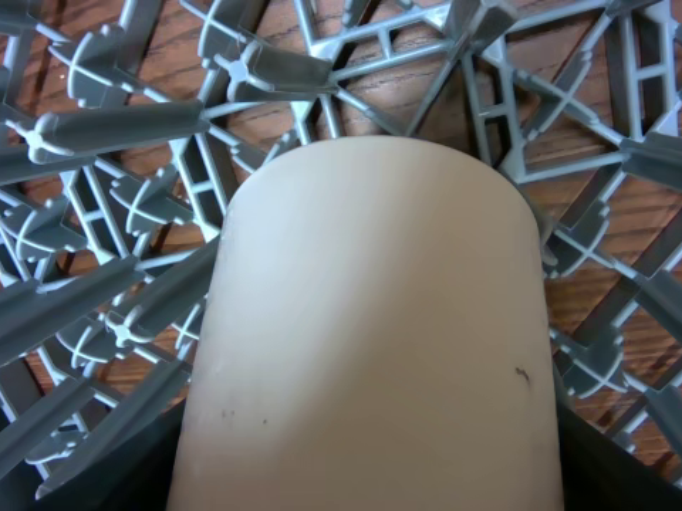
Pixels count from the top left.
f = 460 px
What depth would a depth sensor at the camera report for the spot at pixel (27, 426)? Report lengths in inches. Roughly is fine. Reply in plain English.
From the lens, the spot at pixel (27, 426) is about 8 inches away.

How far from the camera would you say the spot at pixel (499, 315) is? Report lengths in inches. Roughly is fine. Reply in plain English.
The spot at pixel (499, 315) appears at a camera distance of 3 inches.

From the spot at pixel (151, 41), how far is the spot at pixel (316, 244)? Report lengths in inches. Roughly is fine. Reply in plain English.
distance from the spot at pixel (151, 41) to the spot at pixel (316, 244) is roughly 6 inches

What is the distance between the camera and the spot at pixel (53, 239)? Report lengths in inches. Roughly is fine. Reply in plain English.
The camera is separated from the spot at pixel (53, 239) by 8 inches.

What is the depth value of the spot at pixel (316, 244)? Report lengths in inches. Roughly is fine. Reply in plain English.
The depth of the spot at pixel (316, 244) is 3 inches.

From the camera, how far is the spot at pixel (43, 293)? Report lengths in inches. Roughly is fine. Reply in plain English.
The camera depth at the spot at pixel (43, 293) is 9 inches.

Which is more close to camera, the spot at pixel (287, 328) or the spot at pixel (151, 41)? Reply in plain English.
Comparing the spot at pixel (287, 328) with the spot at pixel (151, 41), the nearer to the camera is the spot at pixel (287, 328).

